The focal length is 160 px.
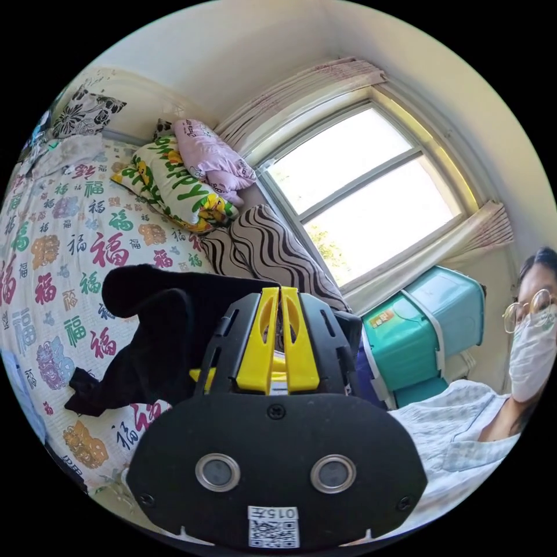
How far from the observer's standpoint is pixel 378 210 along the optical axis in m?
1.146

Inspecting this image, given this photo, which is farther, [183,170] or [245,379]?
[183,170]

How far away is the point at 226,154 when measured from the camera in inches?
36.18

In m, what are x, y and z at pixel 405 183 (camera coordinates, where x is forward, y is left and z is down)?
(0.990, -1.065, -0.861)

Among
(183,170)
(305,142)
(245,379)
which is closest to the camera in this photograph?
(245,379)

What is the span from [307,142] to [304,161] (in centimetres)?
23.0

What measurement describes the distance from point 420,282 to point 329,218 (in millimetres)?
912

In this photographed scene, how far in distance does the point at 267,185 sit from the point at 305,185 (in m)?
0.358

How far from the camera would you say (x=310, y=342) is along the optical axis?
78 millimetres

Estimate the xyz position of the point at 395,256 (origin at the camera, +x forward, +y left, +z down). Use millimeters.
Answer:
(1095, -911, -217)

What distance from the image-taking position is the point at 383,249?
1.186 meters

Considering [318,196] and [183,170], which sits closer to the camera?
[183,170]

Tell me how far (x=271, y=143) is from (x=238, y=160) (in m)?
0.461

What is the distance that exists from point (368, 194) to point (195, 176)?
1.330 meters

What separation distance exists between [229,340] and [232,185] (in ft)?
4.057

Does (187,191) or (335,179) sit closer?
(187,191)

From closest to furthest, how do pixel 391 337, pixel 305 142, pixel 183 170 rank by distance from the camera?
pixel 391 337
pixel 183 170
pixel 305 142

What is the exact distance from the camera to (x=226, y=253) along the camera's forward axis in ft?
3.787

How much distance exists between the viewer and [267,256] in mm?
1181

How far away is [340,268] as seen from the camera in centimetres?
137.5

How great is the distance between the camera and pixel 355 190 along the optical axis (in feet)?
3.848

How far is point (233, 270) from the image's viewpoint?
46.03 inches

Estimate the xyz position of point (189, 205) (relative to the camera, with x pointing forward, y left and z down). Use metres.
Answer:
(0.838, 0.562, -0.483)
